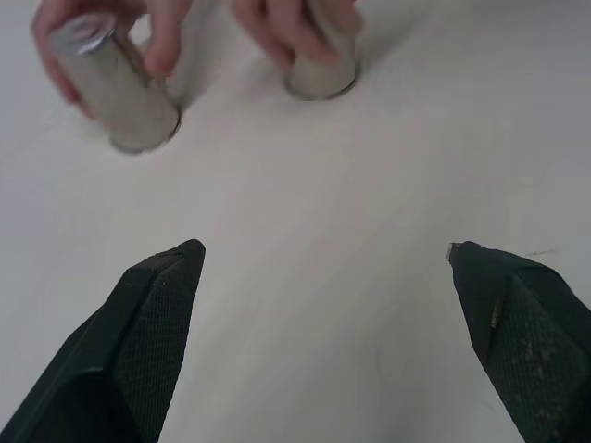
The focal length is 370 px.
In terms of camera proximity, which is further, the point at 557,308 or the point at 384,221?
the point at 384,221

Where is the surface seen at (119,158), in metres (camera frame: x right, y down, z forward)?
(-0.140, -0.051, 0.291)

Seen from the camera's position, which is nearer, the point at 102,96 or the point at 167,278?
the point at 167,278

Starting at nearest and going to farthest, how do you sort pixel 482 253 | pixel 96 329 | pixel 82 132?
pixel 96 329 < pixel 482 253 < pixel 82 132

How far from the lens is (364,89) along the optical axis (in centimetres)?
27.5

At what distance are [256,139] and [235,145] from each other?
0.02 metres

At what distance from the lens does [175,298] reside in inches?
3.18

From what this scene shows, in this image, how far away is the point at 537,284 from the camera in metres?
0.07

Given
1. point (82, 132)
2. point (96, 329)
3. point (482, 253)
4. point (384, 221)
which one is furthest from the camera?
point (82, 132)

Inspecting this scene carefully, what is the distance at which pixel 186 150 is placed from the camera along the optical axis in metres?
0.28

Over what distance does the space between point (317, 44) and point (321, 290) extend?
16.3cm

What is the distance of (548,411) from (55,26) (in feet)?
1.09

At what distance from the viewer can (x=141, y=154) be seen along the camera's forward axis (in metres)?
0.29

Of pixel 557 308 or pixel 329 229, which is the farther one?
pixel 329 229

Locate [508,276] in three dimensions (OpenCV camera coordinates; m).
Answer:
(0.042, 0.011, 0.072)

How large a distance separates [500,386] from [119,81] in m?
0.28

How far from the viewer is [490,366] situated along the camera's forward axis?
0.08m

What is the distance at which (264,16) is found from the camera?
24.0 cm

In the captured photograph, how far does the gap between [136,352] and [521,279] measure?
0.07 meters

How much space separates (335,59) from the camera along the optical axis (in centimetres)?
25.8

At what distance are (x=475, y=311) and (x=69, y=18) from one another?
30.9 centimetres

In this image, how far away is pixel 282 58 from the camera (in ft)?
0.86

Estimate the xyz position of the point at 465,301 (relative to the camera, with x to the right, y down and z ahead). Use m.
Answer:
(0.043, 0.020, 0.092)
